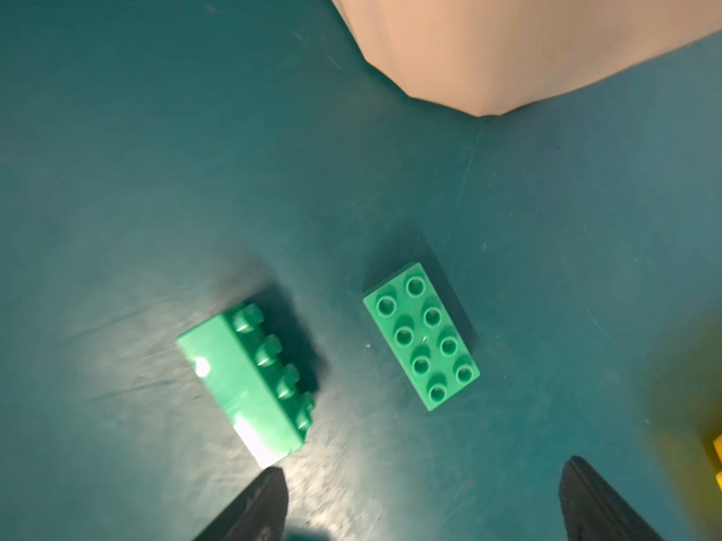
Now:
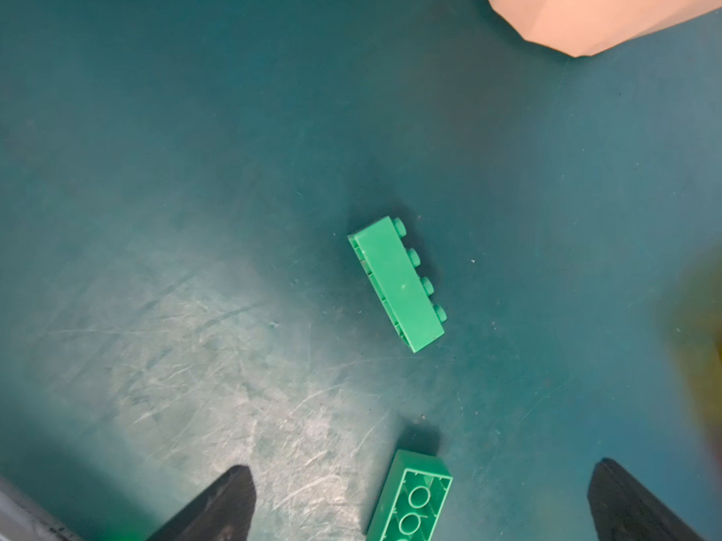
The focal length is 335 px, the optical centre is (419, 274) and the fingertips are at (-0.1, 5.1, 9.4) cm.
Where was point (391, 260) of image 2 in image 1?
[225, 363]
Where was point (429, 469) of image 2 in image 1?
out of view
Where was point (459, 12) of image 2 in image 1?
[342, 64]
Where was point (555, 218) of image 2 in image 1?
[476, 294]
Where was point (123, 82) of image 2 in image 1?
out of view
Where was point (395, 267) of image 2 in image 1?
[232, 371]
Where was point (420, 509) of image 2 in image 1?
out of view
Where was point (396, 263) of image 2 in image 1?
[232, 366]
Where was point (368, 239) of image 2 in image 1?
[191, 342]
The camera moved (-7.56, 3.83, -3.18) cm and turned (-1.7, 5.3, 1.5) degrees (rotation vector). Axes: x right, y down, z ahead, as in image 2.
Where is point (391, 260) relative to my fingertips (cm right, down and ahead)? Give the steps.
Same point in image 1: (225, 363)
Lens distortion: small
Without the rotation = (225, 363) rotated by (1.7, -5.3, -1.5) degrees = (185, 363)
Parallax in x = 185 - 391 = -206 px
Pixels from centre = 185 - 419 = -234 px
Depth = (focal length * move right - pixels from centre * move ahead) / parallax = (335 * (-7.56) - (-234) * (-3.18)) / (-206) = (-2532.6 - 744.12) / (-206) = -3276.72 / (-206) = 15.9 cm
Right of the camera = (x - centre x) * depth / focal length = (391 - 419) * 15.9 / 335 = -1.3 cm
Down from the camera = (y - centre y) * depth / focal length = (260 - 274) * 15.9 / 335 = -0.7 cm
From the fingertips = (right, down, depth) - fingertips = (-1.3, -0.7, 15.9) - (-0.1, 5.1, 9.4) = (-1.2, -5.8, 6.5) cm
Is that point where the fingertips would close? no
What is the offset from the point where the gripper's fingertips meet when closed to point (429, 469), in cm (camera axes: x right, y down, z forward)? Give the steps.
Same point in image 1: out of view, so can't triangulate
Estimated depth ~ 19.5 cm
Right of the camera ~ 0.6 cm
Down from the camera ~ 10.6 cm
From the fingertips = (right, down, depth) - fingertips = (0.6, 10.6, 19.5) - (-0.1, 5.1, 9.4) = (0.7, 5.5, 10.1) cm
Is that point where the fingertips would close? no
